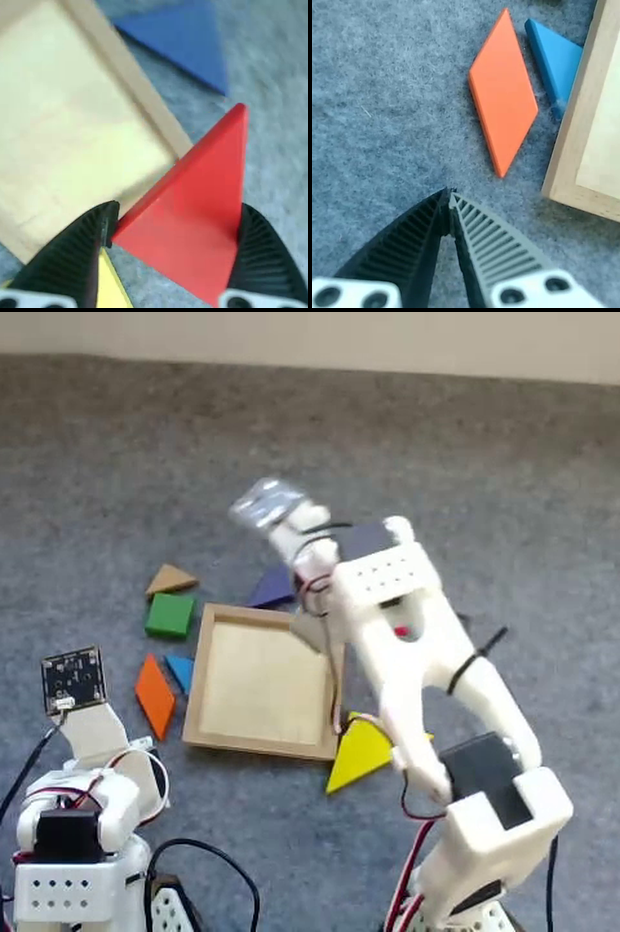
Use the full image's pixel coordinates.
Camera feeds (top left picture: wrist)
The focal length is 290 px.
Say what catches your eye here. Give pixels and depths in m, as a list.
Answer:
- red triangle [194, 212]: 0.103 m

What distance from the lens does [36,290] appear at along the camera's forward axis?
3.01 inches

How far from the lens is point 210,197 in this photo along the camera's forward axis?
0.327ft

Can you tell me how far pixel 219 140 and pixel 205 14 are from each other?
0.080m

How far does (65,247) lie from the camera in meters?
0.092

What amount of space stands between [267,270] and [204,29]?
11.1 centimetres

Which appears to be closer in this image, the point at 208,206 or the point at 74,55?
the point at 208,206

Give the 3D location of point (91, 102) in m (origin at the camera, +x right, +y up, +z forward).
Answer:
(-0.033, 0.027, 0.150)

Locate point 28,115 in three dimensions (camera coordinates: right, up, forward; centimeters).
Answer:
(-6.6, 2.0, 15.1)

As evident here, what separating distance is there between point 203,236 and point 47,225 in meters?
0.104

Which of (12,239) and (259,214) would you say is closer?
(259,214)

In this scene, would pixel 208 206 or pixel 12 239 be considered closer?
pixel 208 206

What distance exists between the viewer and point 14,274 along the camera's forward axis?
183mm

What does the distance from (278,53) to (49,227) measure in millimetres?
161

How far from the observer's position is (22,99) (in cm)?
14.9

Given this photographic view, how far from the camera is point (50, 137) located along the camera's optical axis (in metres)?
0.155

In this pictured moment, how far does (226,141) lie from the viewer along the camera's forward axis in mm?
90

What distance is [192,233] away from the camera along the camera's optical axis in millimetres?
107
